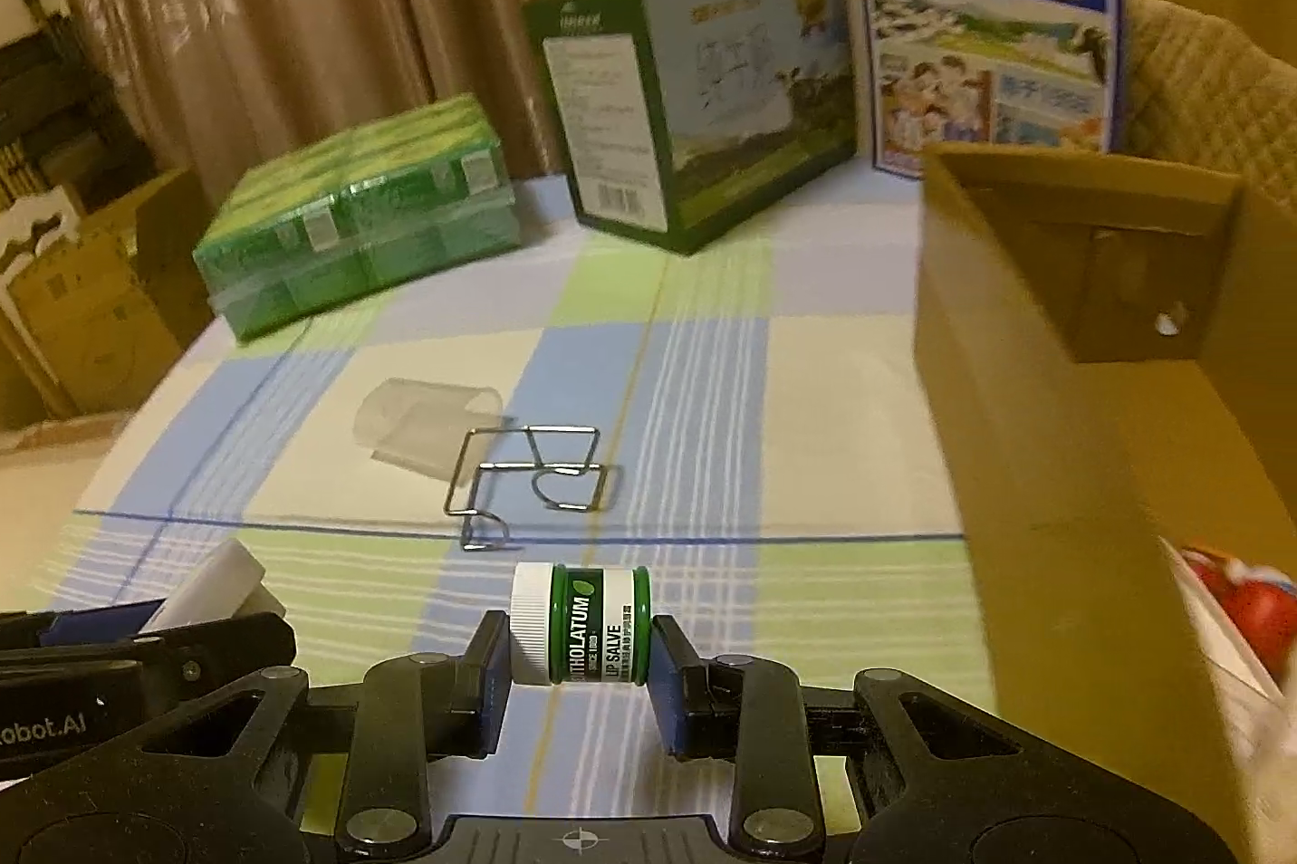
how wide the small green lip salve jar is? [cm] Just the number. -> 2.8
Please estimate how far the small green lip salve jar at pixel x=578, y=624 lies from the cardboard box at pixel x=698, y=84. [cm] Just the number. -> 40.7
Of the small green lip salve jar and the cardboard box at pixel x=698, y=84, which lies nearer to the camera? -> small green lip salve jar
